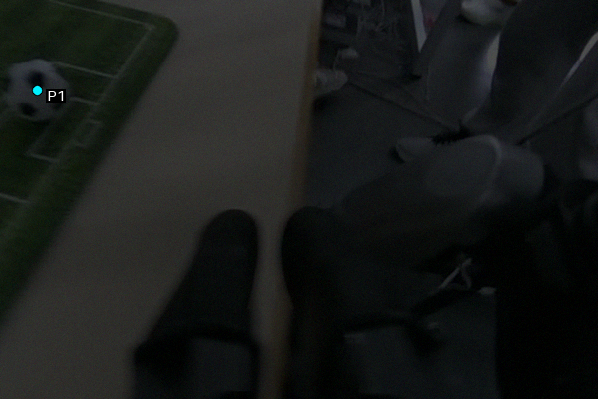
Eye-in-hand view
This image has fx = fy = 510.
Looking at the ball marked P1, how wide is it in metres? 0.024
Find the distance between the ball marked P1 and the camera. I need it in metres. 0.187
